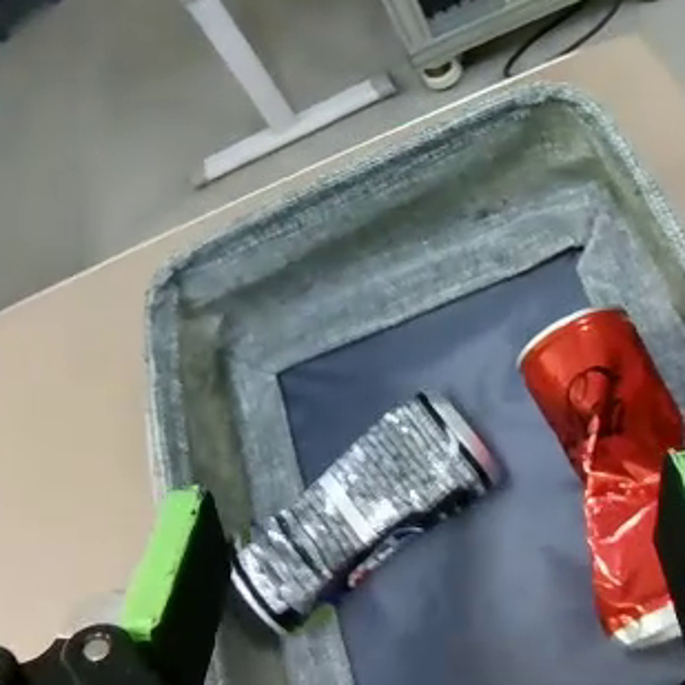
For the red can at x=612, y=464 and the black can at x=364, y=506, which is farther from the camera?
the black can
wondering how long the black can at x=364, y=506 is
12.2 centimeters
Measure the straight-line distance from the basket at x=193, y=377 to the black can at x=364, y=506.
10.5 centimeters
